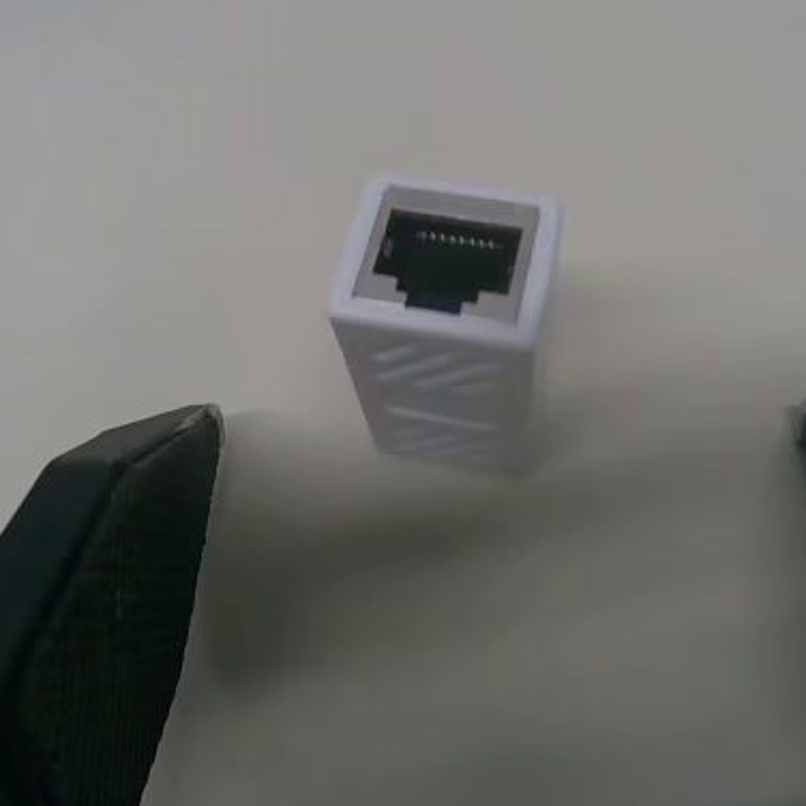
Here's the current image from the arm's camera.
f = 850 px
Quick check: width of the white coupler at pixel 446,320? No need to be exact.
19 millimeters
